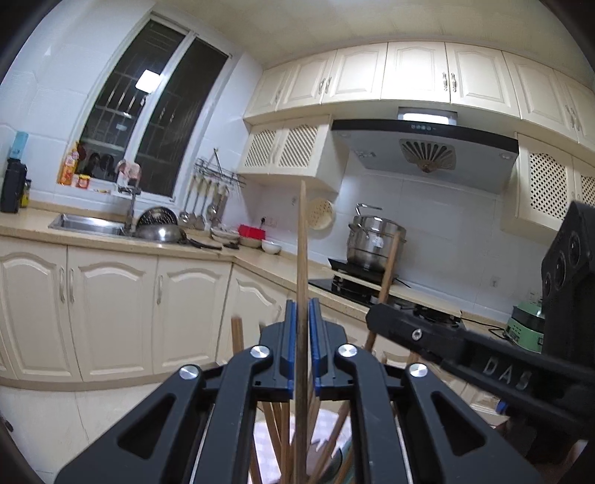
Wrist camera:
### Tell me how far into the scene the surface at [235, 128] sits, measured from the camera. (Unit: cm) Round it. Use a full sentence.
In camera coordinates, the surface at [235, 128] has a depth of 156 cm.

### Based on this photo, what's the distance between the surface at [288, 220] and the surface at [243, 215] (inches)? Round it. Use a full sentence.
The estimated distance from the surface at [243, 215] to the surface at [288, 220] is 16 in.

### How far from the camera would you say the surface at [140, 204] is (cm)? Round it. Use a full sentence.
In this image, the depth of the surface at [140, 204] is roughly 118 cm.

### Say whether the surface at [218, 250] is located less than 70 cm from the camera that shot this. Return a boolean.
false

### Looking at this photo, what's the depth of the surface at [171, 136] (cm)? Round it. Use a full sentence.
Relative to the camera, the surface at [171, 136] sits at a depth of 127 cm.

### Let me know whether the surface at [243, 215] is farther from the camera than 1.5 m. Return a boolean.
true

